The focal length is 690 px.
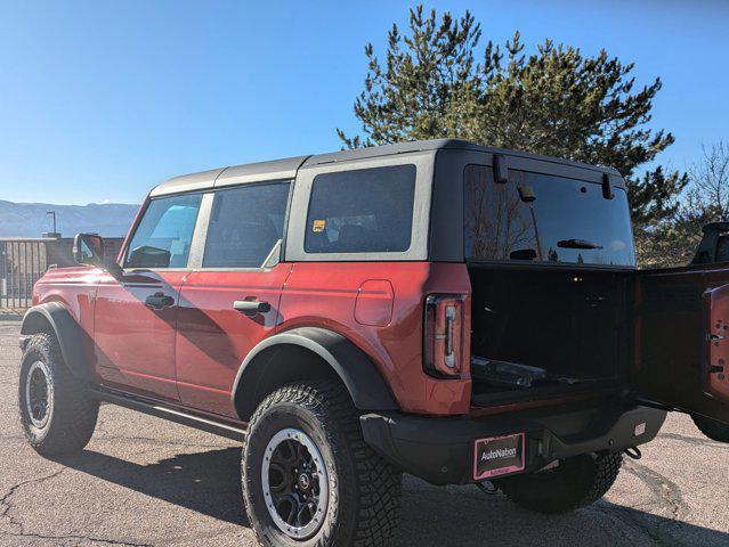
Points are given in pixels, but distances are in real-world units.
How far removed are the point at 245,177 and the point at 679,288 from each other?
93.2 inches

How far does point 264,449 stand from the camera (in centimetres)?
332

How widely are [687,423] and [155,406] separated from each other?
5129 mm

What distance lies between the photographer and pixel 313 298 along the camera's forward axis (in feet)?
10.7

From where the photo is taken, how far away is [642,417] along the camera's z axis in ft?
11.4

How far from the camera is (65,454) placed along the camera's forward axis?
5.08 meters

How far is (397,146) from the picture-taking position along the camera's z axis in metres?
3.19

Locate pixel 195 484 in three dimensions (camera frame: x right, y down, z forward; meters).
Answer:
(-1.11, 1.39, 4.54)

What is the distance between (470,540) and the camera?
144 inches

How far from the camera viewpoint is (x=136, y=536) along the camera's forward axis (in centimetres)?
362

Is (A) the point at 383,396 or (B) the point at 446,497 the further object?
(B) the point at 446,497

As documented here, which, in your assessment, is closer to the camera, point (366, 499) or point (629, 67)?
point (366, 499)

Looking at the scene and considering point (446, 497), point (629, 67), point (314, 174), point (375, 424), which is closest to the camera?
point (375, 424)

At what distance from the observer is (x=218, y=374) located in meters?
3.77

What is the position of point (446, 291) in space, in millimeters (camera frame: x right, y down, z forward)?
(334, 72, 2803)

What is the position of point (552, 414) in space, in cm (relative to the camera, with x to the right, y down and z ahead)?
(88, 66, 321)

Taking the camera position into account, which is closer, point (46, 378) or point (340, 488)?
point (340, 488)

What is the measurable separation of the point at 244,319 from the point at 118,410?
155 inches

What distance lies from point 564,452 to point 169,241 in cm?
274

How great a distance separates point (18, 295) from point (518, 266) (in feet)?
61.4

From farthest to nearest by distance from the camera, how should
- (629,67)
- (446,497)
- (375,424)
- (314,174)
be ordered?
1. (629,67)
2. (446,497)
3. (314,174)
4. (375,424)

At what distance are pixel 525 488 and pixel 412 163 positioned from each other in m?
2.20

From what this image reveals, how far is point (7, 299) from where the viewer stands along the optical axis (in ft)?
60.7
